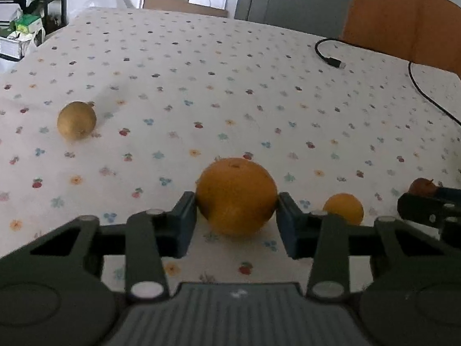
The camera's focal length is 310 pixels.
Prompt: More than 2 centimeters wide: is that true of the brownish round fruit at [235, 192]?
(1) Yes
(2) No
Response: (1) Yes

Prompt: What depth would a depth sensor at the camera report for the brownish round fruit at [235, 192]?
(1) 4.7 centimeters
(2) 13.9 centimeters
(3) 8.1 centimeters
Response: (2) 13.9 centimeters

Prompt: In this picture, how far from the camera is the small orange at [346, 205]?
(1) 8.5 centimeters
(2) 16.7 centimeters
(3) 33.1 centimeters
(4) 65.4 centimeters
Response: (2) 16.7 centimeters

